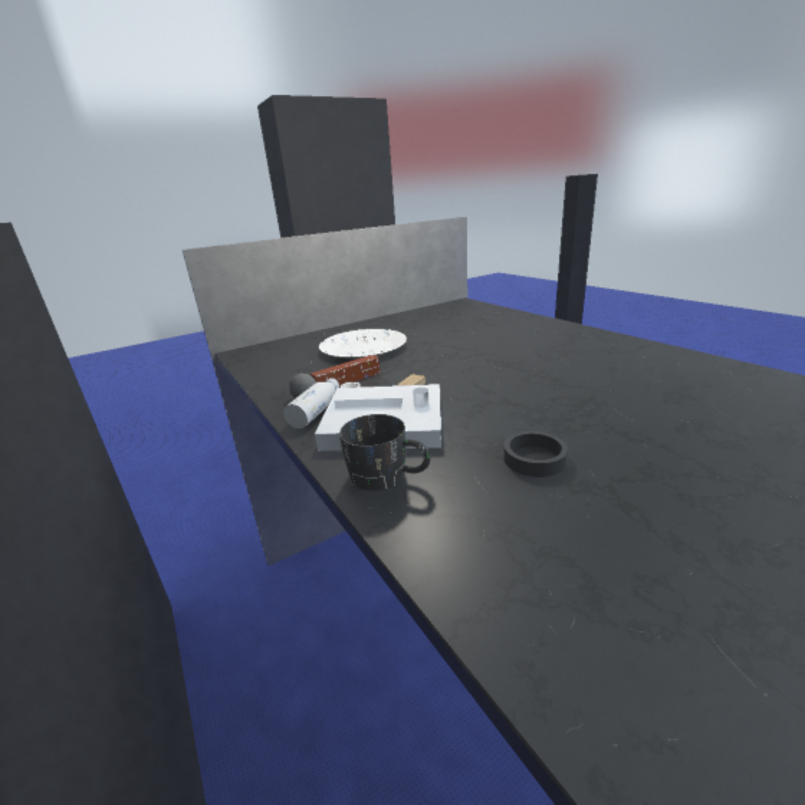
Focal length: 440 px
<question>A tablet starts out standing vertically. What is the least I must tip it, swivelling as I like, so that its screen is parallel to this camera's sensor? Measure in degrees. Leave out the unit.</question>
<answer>25</answer>
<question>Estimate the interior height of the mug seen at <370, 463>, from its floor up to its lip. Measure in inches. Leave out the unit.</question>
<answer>3</answer>
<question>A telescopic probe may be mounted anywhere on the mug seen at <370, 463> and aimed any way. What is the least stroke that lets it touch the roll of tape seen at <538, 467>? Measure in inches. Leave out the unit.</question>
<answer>5</answer>
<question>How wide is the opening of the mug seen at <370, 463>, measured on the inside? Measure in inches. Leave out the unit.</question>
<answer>4</answer>
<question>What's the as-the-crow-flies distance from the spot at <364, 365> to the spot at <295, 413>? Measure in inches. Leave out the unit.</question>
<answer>10</answer>
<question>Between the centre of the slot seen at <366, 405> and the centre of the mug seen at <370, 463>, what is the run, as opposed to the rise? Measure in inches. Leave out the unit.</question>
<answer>7</answer>
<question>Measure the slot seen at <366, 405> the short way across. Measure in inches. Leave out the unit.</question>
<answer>2</answer>
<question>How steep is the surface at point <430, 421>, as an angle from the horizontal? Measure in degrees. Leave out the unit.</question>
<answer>0</answer>
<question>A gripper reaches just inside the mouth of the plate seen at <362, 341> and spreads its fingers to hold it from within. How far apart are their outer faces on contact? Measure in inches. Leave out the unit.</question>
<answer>9</answer>
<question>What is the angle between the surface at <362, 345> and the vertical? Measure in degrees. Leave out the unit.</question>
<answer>89</answer>
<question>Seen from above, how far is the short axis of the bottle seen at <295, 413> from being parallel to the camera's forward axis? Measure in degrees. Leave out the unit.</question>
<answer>70</answer>
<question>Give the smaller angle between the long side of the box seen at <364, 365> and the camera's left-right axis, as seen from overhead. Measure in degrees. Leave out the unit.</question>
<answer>37</answer>
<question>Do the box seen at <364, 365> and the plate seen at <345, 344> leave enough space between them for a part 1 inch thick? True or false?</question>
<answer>True.</answer>
